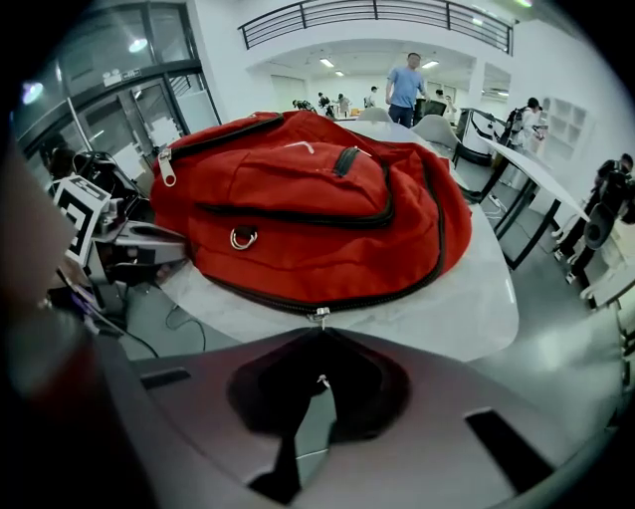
The segment joining the main zip at <382, 296> and the spot at <381, 258> has a length of 3 cm.
The z-distance from the camera to the main zip at <382, 296> is 11 cm.
From the viewpoint of this photo, the spot at <196, 220> is 16 cm away.
With the spot at <380, 220> set to zero depth, the spot at <263, 230> sits at 3 cm.
In this image, the depth of the spot at <381, 258> is roughly 11 cm.
In the real scene, the spot at <272, 261> and the spot at <326, 181> are separated by 9 cm, point to point.
The image puts the spot at <326, 181> at a depth of 13 cm.
